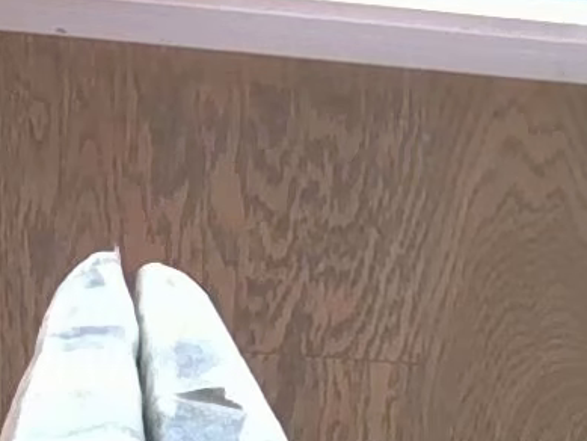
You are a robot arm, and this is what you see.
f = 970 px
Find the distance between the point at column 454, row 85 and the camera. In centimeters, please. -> It's about 79.4 cm away.
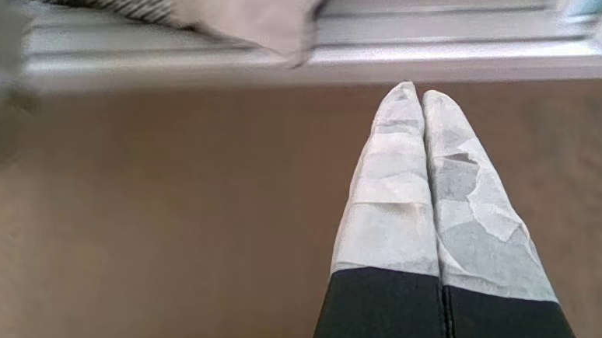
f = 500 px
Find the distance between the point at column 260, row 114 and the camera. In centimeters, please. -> It's about 74.4 cm away.
